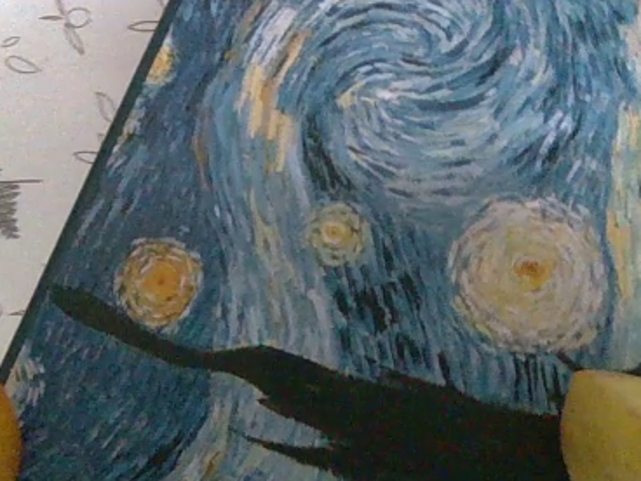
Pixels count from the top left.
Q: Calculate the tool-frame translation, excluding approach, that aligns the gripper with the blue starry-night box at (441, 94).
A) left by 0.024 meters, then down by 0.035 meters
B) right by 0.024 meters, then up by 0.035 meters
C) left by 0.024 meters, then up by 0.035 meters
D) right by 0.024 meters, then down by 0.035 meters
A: B) right by 0.024 meters, then up by 0.035 meters
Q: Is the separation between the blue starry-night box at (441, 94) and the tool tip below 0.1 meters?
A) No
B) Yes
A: B) Yes
